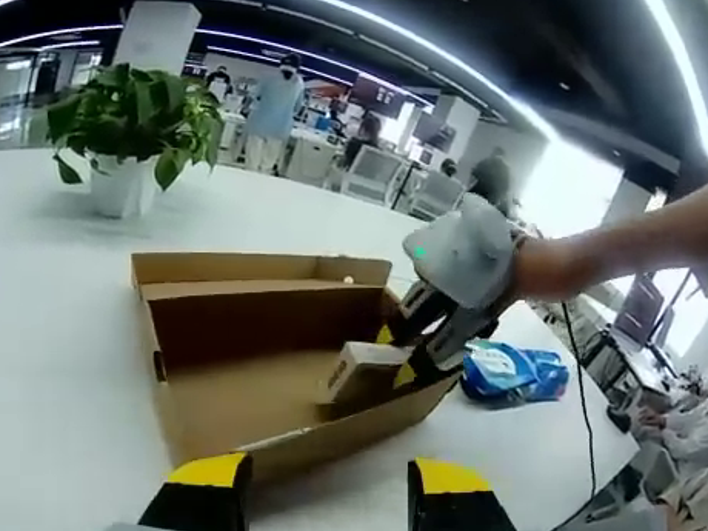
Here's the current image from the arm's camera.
[INFO] 3D dist the spot at (460, 230) to the spot at (565, 123): 510.6 cm
[INFO] foreground pick, the spot at (460, 230) vs the spot at (434, 40): the spot at (460, 230)
[INFO] the spot at (373, 130) range from camera: 283.1 cm
[INFO] the spot at (565, 123) range from camera: 371.0 cm
[INFO] the spot at (316, 348) depth: 39.2 cm
